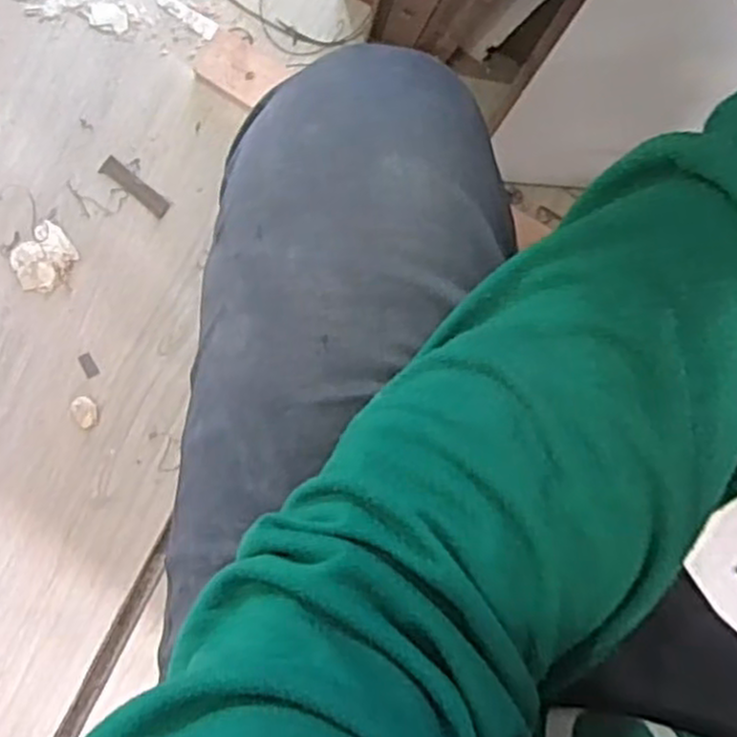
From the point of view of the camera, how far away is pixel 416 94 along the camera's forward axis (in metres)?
0.30

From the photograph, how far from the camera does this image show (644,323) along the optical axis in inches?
10.37

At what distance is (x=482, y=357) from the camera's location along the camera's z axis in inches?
10.88

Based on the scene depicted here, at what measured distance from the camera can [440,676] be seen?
0.24 m

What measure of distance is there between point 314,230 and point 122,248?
0.52 m

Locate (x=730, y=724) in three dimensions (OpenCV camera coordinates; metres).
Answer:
(0.138, 0.137, 0.369)

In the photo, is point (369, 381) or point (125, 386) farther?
point (125, 386)

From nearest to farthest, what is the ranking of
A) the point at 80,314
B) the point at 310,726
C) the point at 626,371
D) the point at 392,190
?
1. the point at 310,726
2. the point at 626,371
3. the point at 392,190
4. the point at 80,314

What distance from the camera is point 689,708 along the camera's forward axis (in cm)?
36.6

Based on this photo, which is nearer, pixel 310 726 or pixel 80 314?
pixel 310 726

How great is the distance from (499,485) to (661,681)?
160 millimetres

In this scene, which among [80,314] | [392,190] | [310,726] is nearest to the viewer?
[310,726]

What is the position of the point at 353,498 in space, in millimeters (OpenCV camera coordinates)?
(-7, 39, 256)

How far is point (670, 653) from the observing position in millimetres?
374

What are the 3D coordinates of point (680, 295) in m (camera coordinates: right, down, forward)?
(0.094, -0.025, 0.264)

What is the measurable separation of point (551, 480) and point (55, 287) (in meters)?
0.64

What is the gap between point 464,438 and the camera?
26.3 centimetres

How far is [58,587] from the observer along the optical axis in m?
0.82

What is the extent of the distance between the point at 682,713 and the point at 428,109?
10.37 inches

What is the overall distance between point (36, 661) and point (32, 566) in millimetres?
106

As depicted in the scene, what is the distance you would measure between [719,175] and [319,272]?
137 millimetres

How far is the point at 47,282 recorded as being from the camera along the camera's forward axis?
0.76 metres

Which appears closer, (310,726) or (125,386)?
(310,726)
